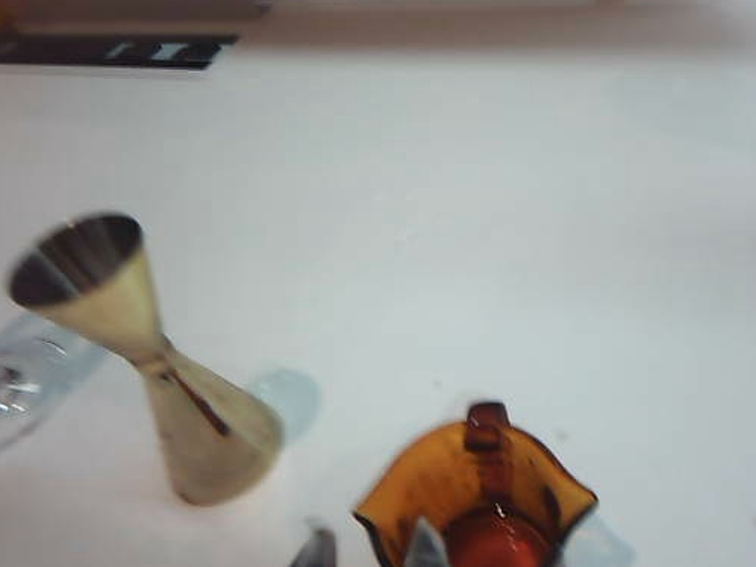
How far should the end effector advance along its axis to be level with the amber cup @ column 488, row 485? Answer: I'd say 10.3 centimetres.
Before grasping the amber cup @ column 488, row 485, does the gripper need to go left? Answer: no
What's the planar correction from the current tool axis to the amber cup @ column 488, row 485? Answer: Shift 2.4 centimetres right and 10.7 centimetres down.
